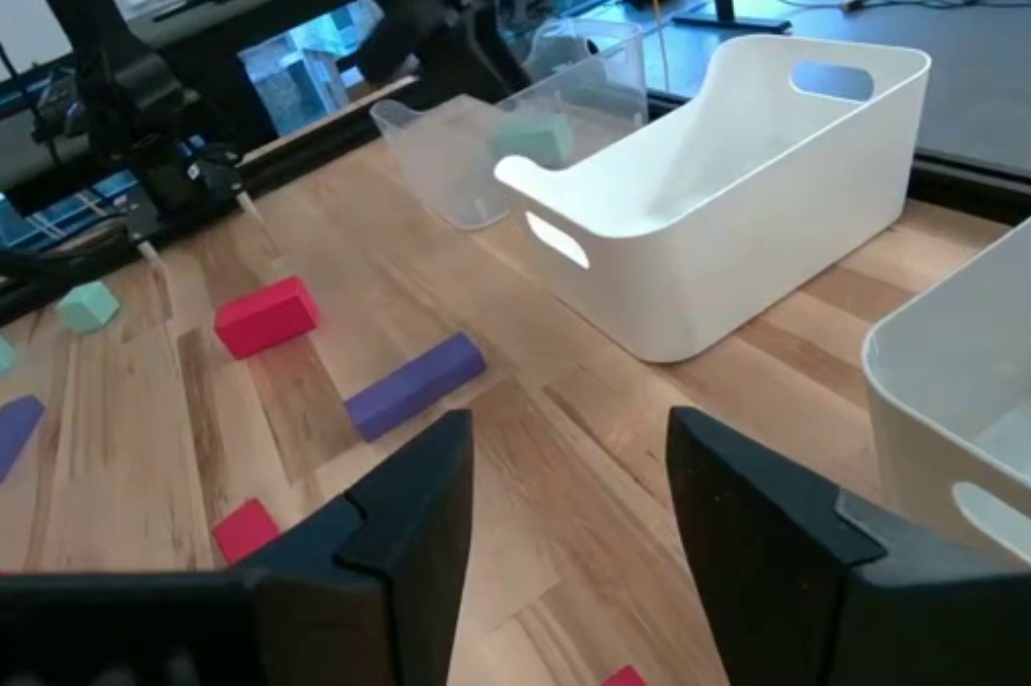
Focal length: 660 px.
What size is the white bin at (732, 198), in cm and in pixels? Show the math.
Real span ≈ 20.7 cm
Opposite edges: (548, 283), (925, 85)
Apparent span = √((925 - 548)² + (283 - 85)²) = 426 px
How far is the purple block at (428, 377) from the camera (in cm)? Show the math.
Real span ≈ 7.6 cm
Opposite edges: (354, 424), (477, 348)
Apparent span = √((477 - 354)² + (424 - 348)²) = 145 px
Depth = focal length · real span / apparent span = 660 · 7.6 / 145 = 34.6 cm
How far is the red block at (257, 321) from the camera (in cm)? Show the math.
Real span ≈ 6.5 cm
Opposite edges: (220, 337), (310, 299)
Apparent span = √((310 - 220)² + (337 - 299)²) = 98 px
Depth = focal length · real span / apparent span = 660 · 6.5 / 98 = 43.8 cm
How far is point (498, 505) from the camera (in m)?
0.288
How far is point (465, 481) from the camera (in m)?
0.092
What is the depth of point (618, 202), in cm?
41.5
